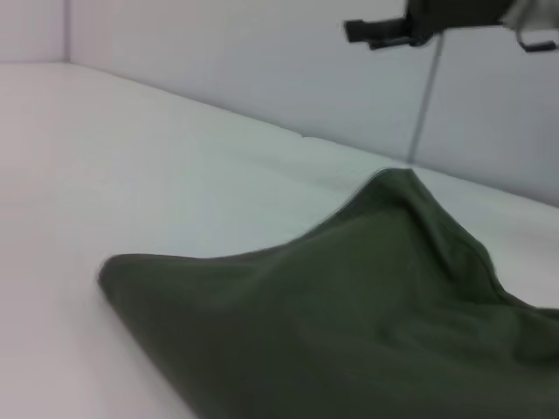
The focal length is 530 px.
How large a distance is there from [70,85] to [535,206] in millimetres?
782

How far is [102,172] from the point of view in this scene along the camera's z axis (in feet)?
1.872

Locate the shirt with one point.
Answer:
[366, 323]

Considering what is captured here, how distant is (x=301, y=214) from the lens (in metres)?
0.553

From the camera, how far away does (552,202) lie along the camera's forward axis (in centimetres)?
76.0

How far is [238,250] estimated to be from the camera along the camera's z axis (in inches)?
17.52

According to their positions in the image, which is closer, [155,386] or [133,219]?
[155,386]

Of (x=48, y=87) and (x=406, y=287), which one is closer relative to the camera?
(x=406, y=287)

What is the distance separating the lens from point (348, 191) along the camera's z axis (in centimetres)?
65.6

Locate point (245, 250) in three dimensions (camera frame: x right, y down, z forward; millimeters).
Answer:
(-23, 32, 448)

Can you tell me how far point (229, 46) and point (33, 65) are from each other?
402 millimetres

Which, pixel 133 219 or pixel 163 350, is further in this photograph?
pixel 133 219

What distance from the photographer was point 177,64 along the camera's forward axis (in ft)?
3.361

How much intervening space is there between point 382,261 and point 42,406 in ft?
0.689

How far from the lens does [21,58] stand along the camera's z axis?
3.433 feet

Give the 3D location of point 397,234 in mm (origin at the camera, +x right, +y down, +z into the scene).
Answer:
(86, 15, 367)

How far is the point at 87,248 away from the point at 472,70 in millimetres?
605

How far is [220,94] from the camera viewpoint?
0.995 m
